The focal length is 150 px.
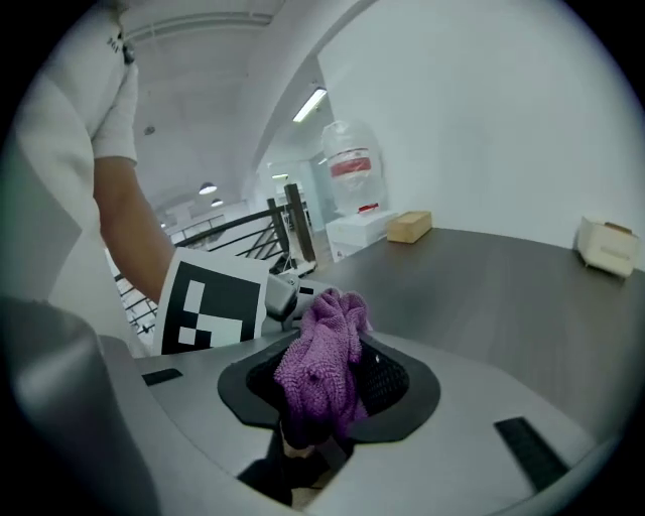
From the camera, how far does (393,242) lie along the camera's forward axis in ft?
1.928

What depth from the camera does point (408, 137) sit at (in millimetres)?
537

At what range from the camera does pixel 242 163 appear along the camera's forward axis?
3325 millimetres

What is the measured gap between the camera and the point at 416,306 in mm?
258

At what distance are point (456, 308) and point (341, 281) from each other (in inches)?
10.93

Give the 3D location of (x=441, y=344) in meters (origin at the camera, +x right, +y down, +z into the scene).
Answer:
(0.166, 0.130, 0.174)

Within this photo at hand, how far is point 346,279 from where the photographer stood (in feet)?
1.368

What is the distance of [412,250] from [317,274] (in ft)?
1.087

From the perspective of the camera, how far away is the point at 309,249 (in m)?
2.260

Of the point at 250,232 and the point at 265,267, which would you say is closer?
the point at 265,267

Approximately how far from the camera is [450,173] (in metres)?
0.473

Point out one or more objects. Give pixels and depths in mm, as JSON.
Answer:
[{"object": "cloth", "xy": [320, 368], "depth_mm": 69}]

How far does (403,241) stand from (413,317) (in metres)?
0.380

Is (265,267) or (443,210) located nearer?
(265,267)

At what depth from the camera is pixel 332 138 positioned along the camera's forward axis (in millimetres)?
588

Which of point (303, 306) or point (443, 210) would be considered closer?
point (303, 306)

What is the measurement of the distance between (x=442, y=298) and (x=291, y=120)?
400.3 cm

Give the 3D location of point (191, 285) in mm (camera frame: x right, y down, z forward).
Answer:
(-71, 15, 62)
